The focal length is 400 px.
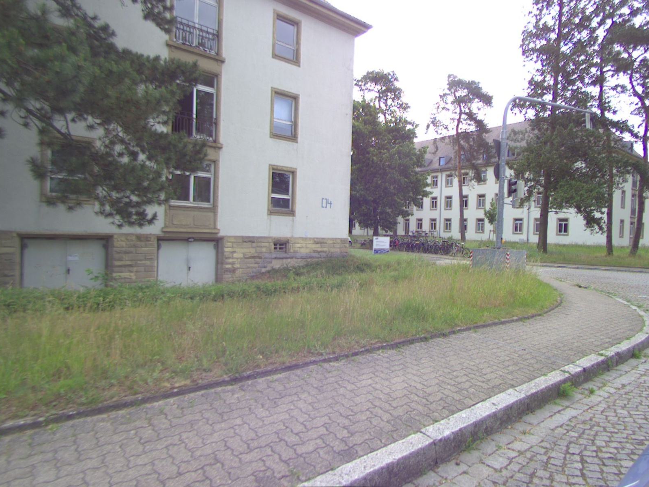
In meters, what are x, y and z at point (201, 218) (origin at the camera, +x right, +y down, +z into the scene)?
(-5.06, -1.02, 16.89)

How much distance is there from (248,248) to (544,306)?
13094mm

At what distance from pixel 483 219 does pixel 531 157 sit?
34094 mm

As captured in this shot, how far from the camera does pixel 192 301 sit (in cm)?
693

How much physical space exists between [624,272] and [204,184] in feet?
63.9

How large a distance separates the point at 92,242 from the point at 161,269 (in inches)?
102

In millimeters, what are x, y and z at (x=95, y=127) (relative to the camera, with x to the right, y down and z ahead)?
(-4283, -2099, 7727)

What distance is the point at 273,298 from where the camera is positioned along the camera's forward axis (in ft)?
23.1

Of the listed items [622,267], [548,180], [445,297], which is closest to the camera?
[445,297]

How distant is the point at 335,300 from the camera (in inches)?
268

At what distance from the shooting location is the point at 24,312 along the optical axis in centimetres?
482

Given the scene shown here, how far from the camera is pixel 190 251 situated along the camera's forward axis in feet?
56.1

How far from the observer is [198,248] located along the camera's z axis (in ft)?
56.7

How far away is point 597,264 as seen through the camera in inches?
848

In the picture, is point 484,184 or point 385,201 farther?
point 484,184

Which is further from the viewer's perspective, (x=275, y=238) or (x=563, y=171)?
(x=563, y=171)

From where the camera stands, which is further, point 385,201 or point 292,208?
point 385,201

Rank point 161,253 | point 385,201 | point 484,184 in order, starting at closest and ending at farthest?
point 161,253 < point 385,201 < point 484,184

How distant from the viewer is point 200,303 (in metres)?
6.57

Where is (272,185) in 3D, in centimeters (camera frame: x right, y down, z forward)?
(-282, -309, 2228)

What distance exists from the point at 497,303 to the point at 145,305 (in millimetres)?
6071

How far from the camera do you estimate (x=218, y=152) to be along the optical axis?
17199mm

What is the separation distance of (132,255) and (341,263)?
29.0 ft
